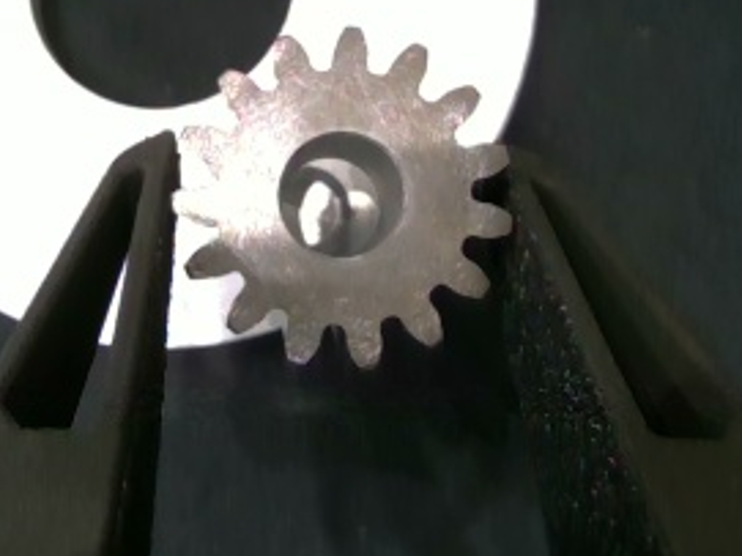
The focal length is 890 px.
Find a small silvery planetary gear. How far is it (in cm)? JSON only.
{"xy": [340, 206], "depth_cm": 11.8}
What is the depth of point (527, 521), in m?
0.16
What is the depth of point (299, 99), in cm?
10.8
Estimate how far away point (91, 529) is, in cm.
6.7
